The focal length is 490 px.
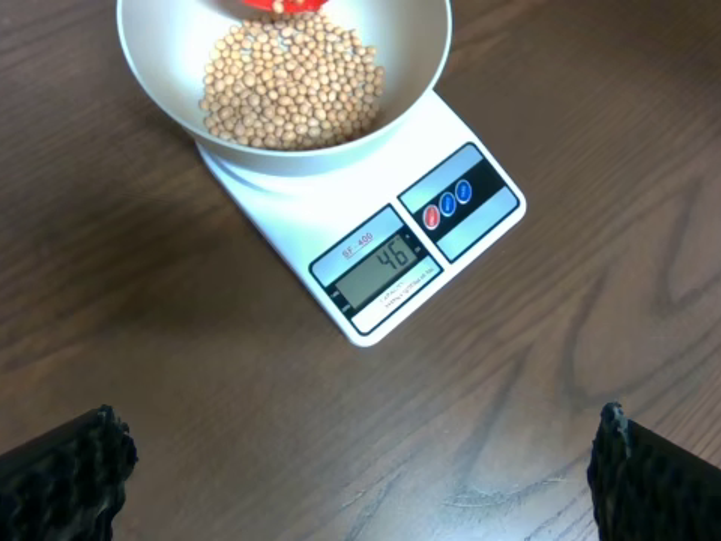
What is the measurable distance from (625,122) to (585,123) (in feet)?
0.11

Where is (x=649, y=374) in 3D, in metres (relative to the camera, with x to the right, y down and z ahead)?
(0.189, 0.068, 0.314)

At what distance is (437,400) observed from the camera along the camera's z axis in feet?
0.97

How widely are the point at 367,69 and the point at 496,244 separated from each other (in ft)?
0.46

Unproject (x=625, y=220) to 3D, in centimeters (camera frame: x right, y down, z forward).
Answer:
(18.9, -3.6, 34.3)

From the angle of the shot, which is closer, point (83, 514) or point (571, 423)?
point (83, 514)

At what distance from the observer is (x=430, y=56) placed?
0.26 m

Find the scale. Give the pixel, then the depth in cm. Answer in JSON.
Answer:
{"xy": [392, 256], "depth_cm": 30.3}

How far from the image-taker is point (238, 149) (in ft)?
0.72

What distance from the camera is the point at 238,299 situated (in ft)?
0.99

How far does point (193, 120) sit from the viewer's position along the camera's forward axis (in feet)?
0.90

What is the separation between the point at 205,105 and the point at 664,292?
1.061ft

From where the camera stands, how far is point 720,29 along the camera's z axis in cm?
39.9

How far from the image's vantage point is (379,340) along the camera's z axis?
11.49 inches

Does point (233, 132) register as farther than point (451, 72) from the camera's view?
No

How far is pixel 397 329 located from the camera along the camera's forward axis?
30.6 centimetres

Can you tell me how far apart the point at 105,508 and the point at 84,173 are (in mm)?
279

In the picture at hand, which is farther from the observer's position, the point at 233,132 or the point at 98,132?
the point at 98,132
